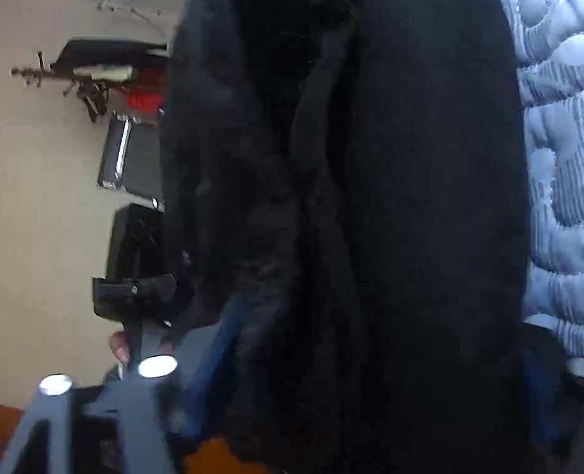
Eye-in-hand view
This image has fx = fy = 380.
Order point [578, 65] and point [101, 245] by distance to the camera: which is closest? Answer: Point [578, 65]
Who is nearer to the camera, point [101, 121] or point [121, 147]? Answer: Point [121, 147]
What's the depth to point [270, 377]? Answer: 10.1 centimetres
Estimate depth: point [454, 360]. Answer: 8.7 centimetres
More than 14 centimetres between the camera and point [516, 38]? Answer: Nope
how far away is point [101, 121] from point [101, 245] Answer: 76.9 centimetres
In three-dimensional space, how far apart are point [270, 377] and point [121, 147]? Answer: 182.3 centimetres
